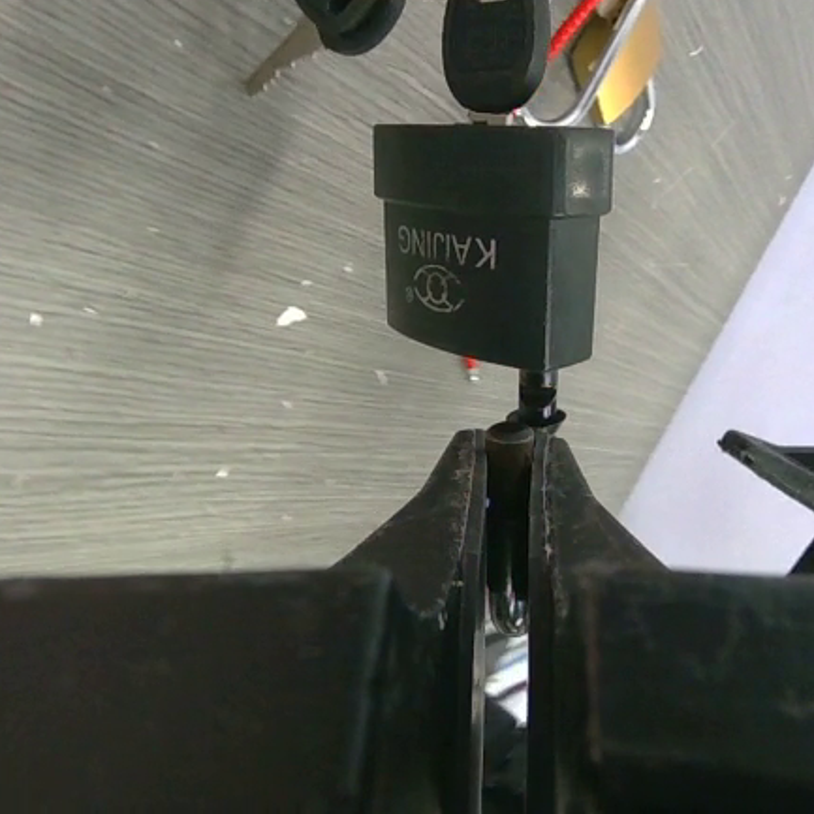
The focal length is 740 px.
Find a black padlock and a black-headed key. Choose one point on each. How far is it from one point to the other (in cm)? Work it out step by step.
Black padlock: pixel (487, 260), depth ≈ 14.4 cm
Black-headed key: pixel (495, 34), depth ≈ 14.3 cm
Gap in the image plane ≈ 4.4 cm
Depth gap = 14.4 − 14.3 = 0.1 cm
Straight-line distance = √(gap in the image plane² + depth gap²) = √(4.4² + 0.1²) = 4.4 cm
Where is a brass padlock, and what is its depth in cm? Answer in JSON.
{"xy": [632, 62], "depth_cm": 31.9}
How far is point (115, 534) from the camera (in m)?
0.24
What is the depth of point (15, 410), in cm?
19.3
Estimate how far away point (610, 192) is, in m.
0.15
